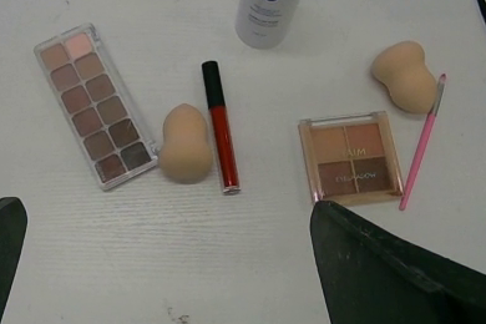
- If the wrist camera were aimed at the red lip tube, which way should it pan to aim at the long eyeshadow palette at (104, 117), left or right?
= left
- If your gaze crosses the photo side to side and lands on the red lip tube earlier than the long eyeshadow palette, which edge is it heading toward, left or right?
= left
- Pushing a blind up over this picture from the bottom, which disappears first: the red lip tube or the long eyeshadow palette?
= the red lip tube
